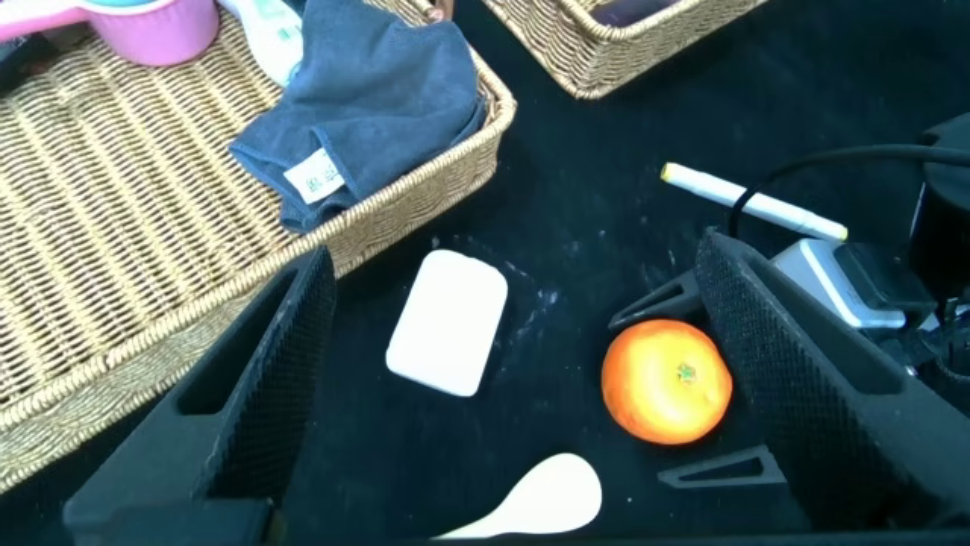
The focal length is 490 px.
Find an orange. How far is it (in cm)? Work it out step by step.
Position in the image: (669, 385)
Edges: (666, 320), (666, 443)
Size in the image = 443 - 320 = 123 px
Real size ~ 7.1 cm
Depth = focal length * real size / size in the image = 490 * 7.1 / 123 = 28.3 cm
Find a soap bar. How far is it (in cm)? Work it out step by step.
Position in the image: (443, 338)
Edges: (427, 384), (469, 258)
Size in the image = sqrt((469 - 427)**2 + (384 - 258)**2) = 133 px
Real size ~ 8.5 cm
Depth = focal length * real size / size in the image = 490 * 8.5 / 133 = 31.3 cm
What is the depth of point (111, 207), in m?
0.317
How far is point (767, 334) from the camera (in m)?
0.091
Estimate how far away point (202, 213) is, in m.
0.324
